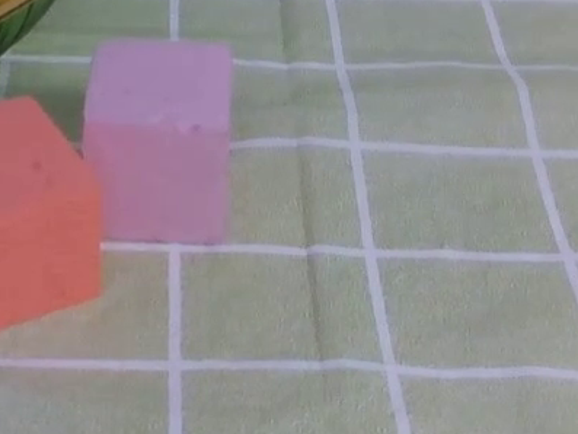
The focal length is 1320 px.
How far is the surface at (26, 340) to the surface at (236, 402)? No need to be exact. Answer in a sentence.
That's roughly 5 centimetres.
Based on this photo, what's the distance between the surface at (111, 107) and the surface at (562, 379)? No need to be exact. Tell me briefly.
Looks like 12 centimetres.
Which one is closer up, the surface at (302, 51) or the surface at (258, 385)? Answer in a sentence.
The nearer one is the surface at (258, 385).
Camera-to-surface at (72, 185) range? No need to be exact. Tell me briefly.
28 centimetres.
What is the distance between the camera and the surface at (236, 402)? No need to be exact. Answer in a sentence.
The depth is 29 centimetres.
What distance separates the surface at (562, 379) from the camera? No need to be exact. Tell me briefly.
Roughly 30 centimetres from the viewpoint.
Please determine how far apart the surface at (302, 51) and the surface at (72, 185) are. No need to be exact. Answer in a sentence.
It's about 13 centimetres.
